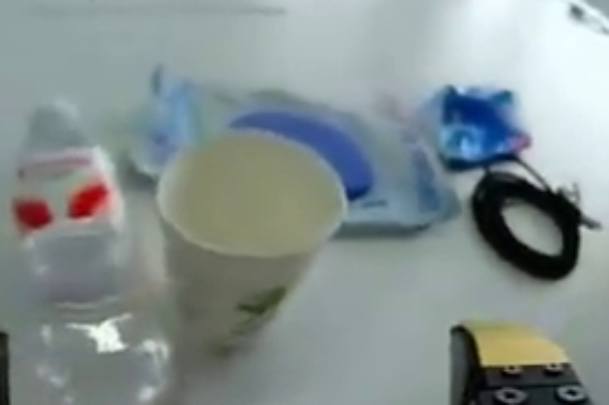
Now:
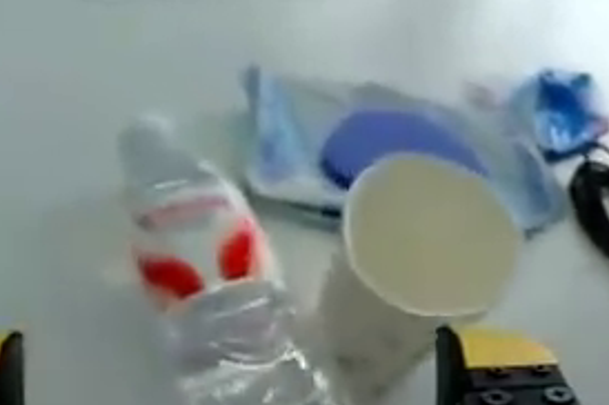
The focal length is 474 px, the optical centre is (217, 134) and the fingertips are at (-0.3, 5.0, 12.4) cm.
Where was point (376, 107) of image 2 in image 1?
[274, 110]
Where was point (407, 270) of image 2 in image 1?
[229, 228]
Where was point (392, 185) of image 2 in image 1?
[220, 155]
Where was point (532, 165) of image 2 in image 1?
[425, 169]
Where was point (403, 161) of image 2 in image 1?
[241, 134]
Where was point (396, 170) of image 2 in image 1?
[234, 142]
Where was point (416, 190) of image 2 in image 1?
[247, 161]
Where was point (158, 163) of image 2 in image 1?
[54, 138]
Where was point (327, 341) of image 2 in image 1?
[169, 299]
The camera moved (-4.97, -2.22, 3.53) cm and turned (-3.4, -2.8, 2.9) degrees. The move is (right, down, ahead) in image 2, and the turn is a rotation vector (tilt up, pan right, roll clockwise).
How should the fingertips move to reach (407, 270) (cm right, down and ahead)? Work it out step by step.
Same point in image 1: (229, 228)
Lens distortion: too large to triangulate
Depth ≈ 16.9 cm
Right of the camera ≈ 7.4 cm
Down from the camera ≈ 5.3 cm
Offset = (right, down, depth) − fingertips = (7.4, 5.3, 16.9) − (-0.3, 5.0, 12.4) = (7.7, 0.3, 4.5) cm
Would the fingertips close on that exact spot? no
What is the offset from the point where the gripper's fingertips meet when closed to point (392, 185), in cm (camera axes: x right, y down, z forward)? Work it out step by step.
Same point in image 1: (220, 155)
Lens distortion: small
With the camera's turn undone = (220, 155) rotated by (3.4, 2.8, -2.9) degrees = (244, 126)
Parallax in x = 244 − 392 = -148 px
Pixels from centre = 244 − 217 = 27 px
Depth = (focal length × move right − pixels from centre × move ahead) / parallax = (474 × (-4.97) − 27 × 3.53) / (-148) = (-2355.78 − 95.31) / (-148) = -2451.09 / (-148) = 16.6 cm
Right of the camera ≈ 6.4 cm
Down from the camera ≈ 1.9 cm
Offset = (right, down, depth) − fingertips = (6.4, 1.9, 16.6) − (-0.3, 5.0, 12.4) = (6.7, -3.1, 4.2) cm
Would the fingertips close on that exact spot? no
